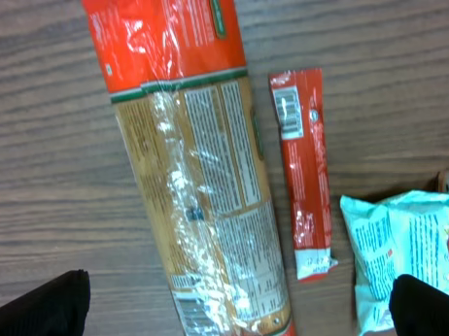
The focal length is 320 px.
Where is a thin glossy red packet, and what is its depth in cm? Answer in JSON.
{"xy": [296, 86], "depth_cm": 20.2}
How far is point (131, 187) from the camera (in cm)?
22.1
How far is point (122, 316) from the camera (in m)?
0.251
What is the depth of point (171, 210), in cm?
19.4
